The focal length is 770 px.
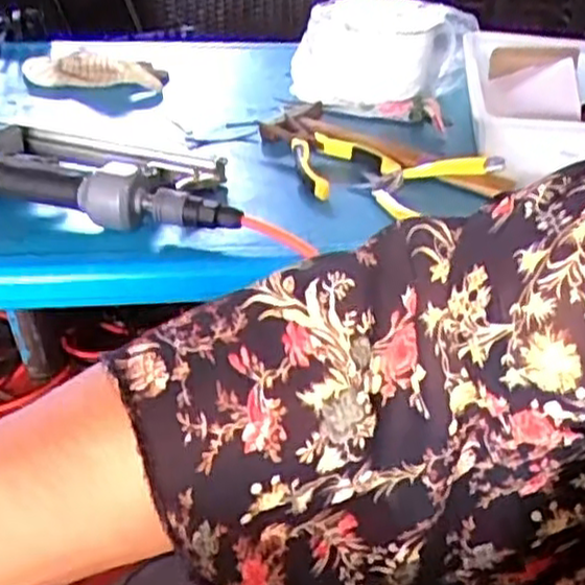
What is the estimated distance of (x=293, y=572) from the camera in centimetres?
29.6

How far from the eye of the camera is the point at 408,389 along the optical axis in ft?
0.899

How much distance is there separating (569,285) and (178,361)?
123 millimetres

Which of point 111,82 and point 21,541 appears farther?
point 111,82

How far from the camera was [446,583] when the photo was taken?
34.3 centimetres

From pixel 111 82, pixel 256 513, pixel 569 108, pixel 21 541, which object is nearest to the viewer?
pixel 21 541

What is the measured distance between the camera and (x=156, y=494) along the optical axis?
22.9 centimetres

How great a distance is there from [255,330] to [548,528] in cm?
16.7

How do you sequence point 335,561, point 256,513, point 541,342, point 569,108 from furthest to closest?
point 569,108 > point 335,561 > point 256,513 > point 541,342

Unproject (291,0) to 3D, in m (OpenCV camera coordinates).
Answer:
(-0.001, -0.783, 2.083)

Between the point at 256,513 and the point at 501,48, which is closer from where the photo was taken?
the point at 256,513

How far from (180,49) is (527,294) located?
1.035 meters

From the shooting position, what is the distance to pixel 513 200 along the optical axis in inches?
10.29

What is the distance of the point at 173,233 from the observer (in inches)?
26.08

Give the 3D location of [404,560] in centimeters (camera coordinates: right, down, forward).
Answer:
(4.6, 11.1, 31.3)

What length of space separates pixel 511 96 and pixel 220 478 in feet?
2.281

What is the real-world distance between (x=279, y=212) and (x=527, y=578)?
44.7cm

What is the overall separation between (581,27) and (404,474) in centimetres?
164.5

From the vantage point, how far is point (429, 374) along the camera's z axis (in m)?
0.261

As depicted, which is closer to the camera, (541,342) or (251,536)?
(541,342)

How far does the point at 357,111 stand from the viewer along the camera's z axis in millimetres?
886

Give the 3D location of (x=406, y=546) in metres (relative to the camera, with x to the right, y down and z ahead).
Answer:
(0.046, 0.102, 0.305)

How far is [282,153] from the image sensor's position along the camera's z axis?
2.632 ft
